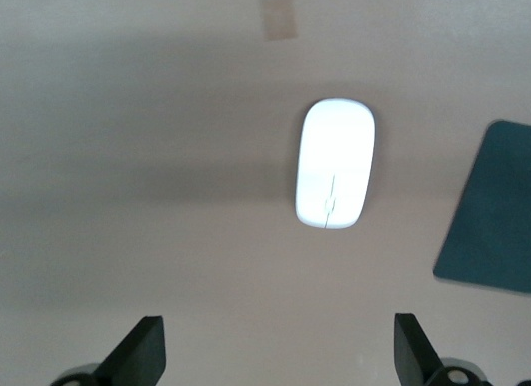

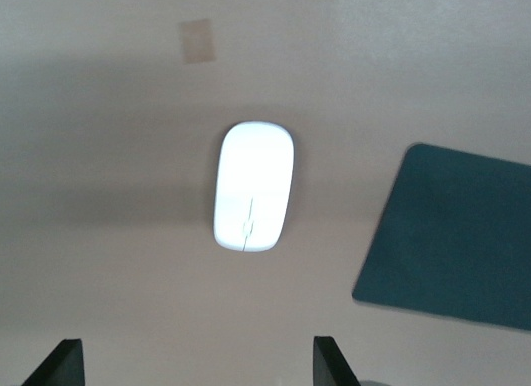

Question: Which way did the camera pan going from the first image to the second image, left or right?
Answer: right

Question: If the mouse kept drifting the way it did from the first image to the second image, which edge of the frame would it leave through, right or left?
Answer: left

